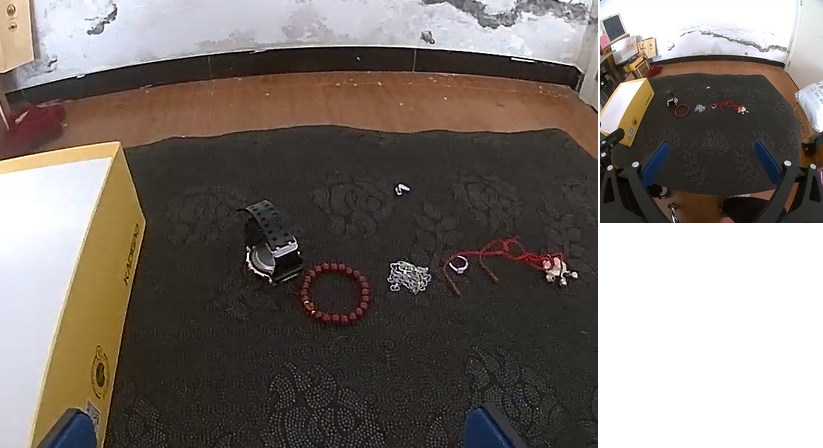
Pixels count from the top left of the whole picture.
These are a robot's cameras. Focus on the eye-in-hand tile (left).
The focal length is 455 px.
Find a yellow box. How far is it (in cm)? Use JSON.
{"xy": [119, 274], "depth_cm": 38.1}
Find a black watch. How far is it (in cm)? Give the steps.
Location: (270, 251)
Edges: (253, 204), (283, 281)
Apparent span = sqrt((283 - 253)**2 + (281 - 204)**2) = 83 px
Physical span ~ 7.2 cm
Depth = focal length * physical span / apparent span = 455 * 7.2 / 83 = 39.5 cm
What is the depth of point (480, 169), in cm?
51.7
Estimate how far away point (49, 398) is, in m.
0.247
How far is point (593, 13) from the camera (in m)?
1.297
